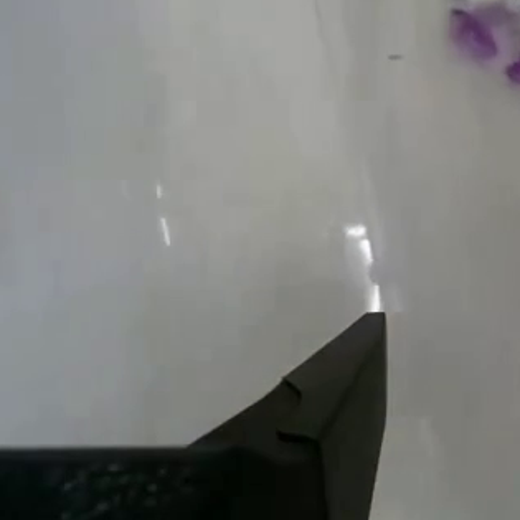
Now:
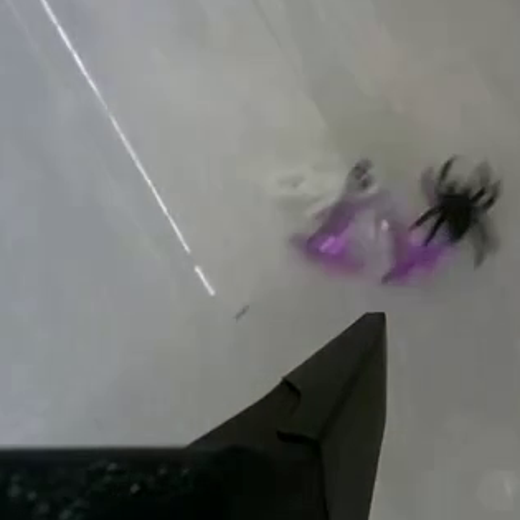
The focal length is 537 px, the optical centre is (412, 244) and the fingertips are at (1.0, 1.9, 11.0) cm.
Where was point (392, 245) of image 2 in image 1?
out of view
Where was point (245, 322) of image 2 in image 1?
[396, 69]
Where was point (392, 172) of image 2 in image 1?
out of view
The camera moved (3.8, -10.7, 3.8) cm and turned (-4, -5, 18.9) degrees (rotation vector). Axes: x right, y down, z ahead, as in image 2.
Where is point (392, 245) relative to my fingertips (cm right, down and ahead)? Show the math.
Match in image 1: out of view, so can't triangulate
Depth by eye ≈ 16.8 cm
Right of the camera = (x - centre x) × depth / focal length = (392 - 412) × 16.8 / 537 = -0.6 cm
Down from the camera = (y - centre y) × depth / focal length = (245 - 244) × 16.8 / 537 = 0.0 cm
From the fingertips = (right, down, depth) - fingertips = (-0.6, 0.0, 16.8) - (1.0, 1.9, 11.0) = (-1.6, -1.9, 5.8) cm
Between the fingers? no
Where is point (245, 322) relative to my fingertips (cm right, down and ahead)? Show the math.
Match in image 1: (396, 69)
Lens distortion: small
Without the rotation = (396, 69) rotated by (4, 5, -18.9) degrees = (379, 35)
Shift in y = 35 - 322 = -287 px
Pixels from centre = 35 - 244 = -209 px
Depth = (focal length × move down - pixels from centre × move ahead) / shift = (537 × (-10.7) - (-209) × 3.8) / (-287) = (-5745.9 - (-794.2)) / (-287) = -4951.7 / (-287) = 17.3 cm
Right of the camera = (x - centre x) × depth / focal length = (245 - 412) × 17.3 / 537 = -5.4 cm
Down from the camera = (y - centre y) × depth / focal length = (322 - 244) × 17.3 / 537 = 2.5 cm
From the fingertips = (right, down, depth) - fingertips = (-5.4, 2.5, 17.3) - (1.0, 1.9, 11.0) = (-6.4, 0.6, 6.3) cm
Between the fingers? no
